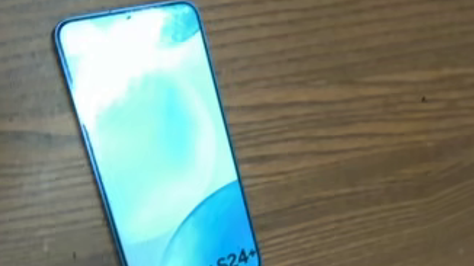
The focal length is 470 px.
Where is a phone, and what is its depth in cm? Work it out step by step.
Pixel: (133, 53)
Endpoints: (95, 174), (227, 135)
Span in the image = sqrt((227 - 95)^2 + (174 - 135)^2) = 138 px
Actual span ≈ 7.4 cm
Distance = focal length * actual span / span in the image = 470 * 7.4 / 138 = 25.2 cm
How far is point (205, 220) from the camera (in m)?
0.260
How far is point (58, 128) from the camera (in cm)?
23.2
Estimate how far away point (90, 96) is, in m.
0.231
